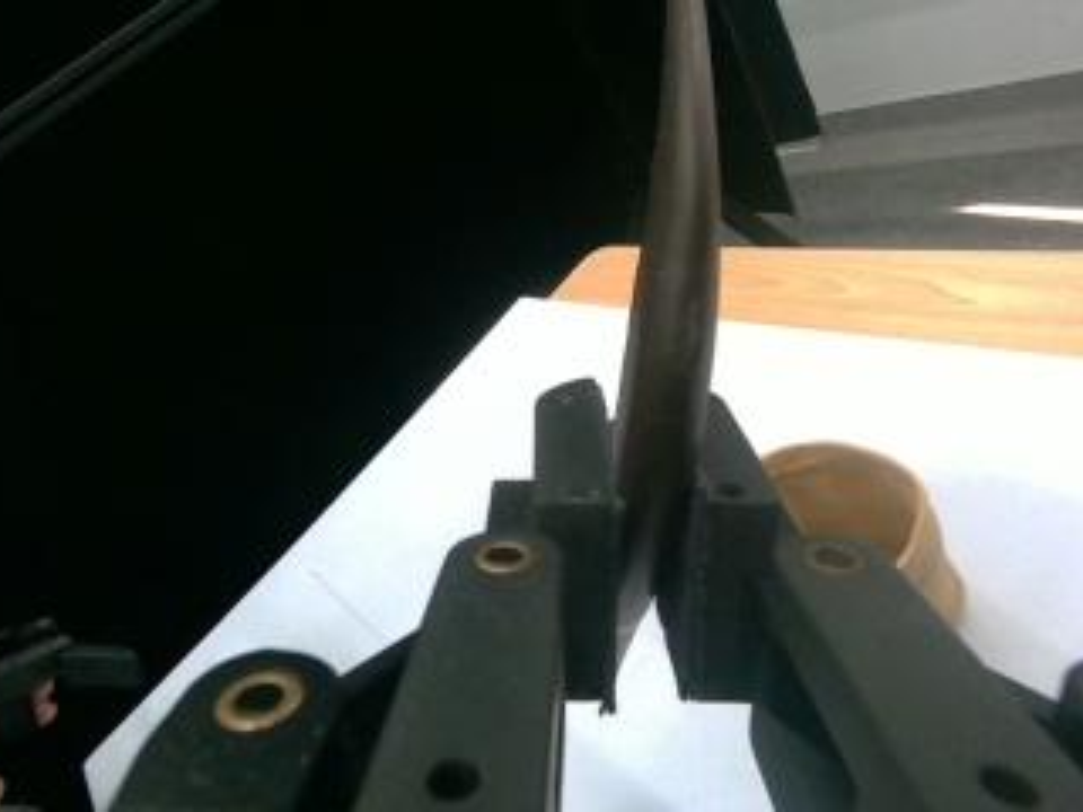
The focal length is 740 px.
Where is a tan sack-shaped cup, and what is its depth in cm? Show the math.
Location: (854, 499)
Endpoints: (775, 451), (945, 555)
Apparent size = sqrt((945 - 775)^2 + (555 - 451)^2) = 199 px
Actual size: about 7.1 cm
Distance = focal length * actual size / apparent size = 740 * 7.1 / 199 = 26.4 cm
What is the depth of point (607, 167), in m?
1.526
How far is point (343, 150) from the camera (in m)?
1.199
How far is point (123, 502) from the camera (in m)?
1.113
